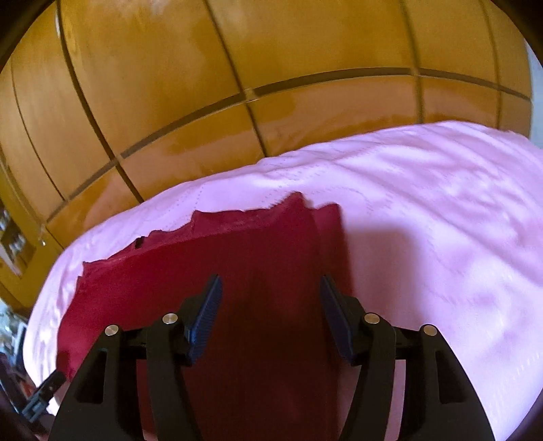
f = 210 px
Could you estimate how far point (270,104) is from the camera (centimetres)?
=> 35.9 centimetres
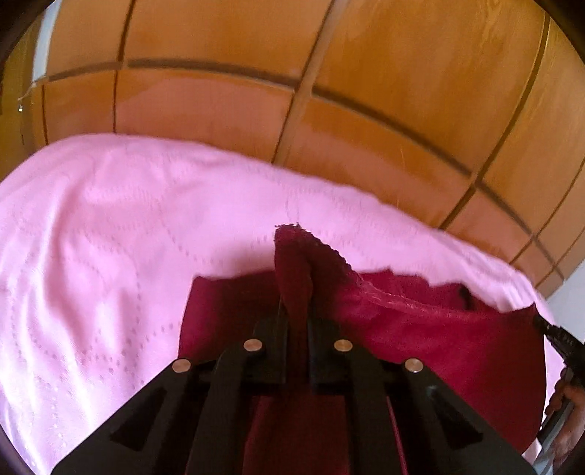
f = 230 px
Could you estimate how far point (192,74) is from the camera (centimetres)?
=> 27.5 centimetres
